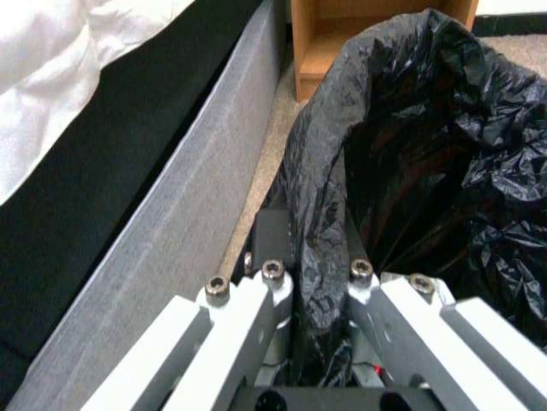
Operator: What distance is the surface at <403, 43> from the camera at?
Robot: Around 13.9 cm.
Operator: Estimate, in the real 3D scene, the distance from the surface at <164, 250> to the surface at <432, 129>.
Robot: I get 32.6 cm.
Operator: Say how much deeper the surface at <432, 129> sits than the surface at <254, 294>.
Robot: The surface at <432, 129> sits 8.6 cm further back.
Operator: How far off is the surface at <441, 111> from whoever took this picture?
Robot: Roughly 16.5 cm from the viewpoint.
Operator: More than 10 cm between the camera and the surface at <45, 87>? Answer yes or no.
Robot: yes
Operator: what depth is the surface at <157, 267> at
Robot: Depth: 36.3 cm.
